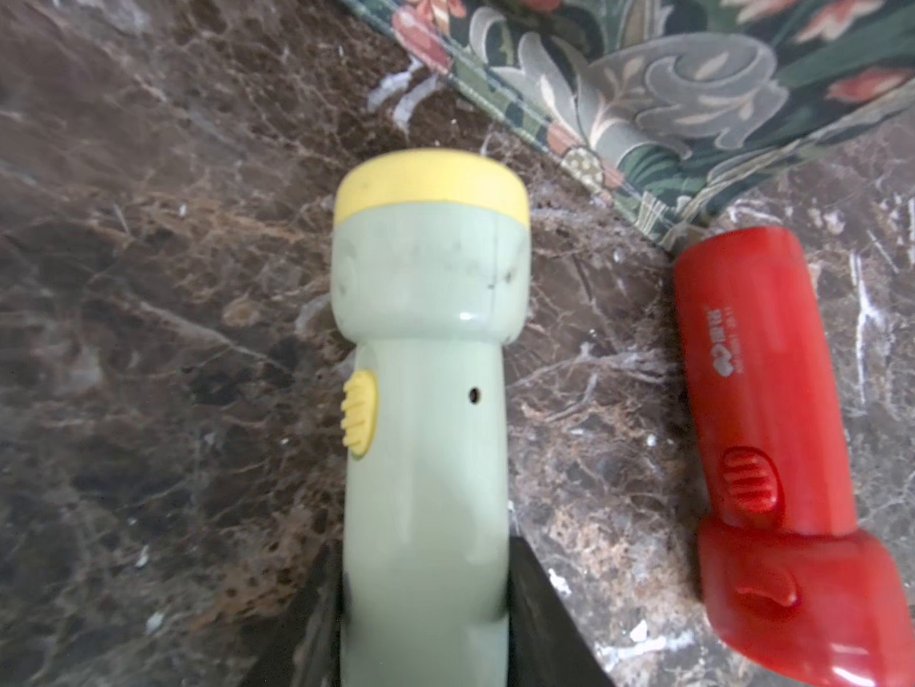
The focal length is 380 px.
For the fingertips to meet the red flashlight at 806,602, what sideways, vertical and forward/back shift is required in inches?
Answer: Right by 4.1 inches; down by 0.6 inches; back by 0.0 inches
